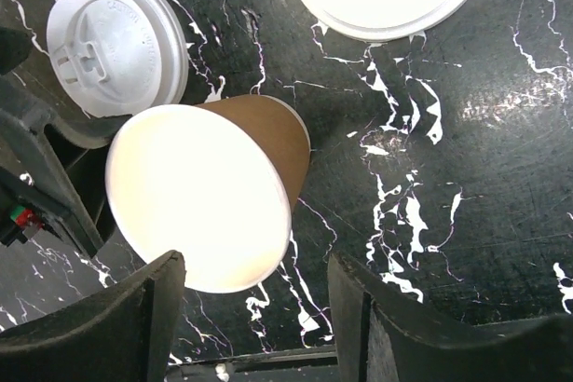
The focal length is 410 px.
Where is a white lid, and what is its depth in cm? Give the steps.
Pixel: (115, 42)
Edge pixels: (48, 50), (185, 50)
Apparent size = 185 - 48 = 137 px
Real size ~ 8.6 cm
Distance from the camera = focal length * real size / apparent size = 410 * 8.6 / 137 = 25.7 cm
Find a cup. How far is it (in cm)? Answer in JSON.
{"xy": [209, 160], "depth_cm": 16.5}
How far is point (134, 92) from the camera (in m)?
0.25
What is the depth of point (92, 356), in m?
0.07
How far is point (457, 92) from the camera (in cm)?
20.5
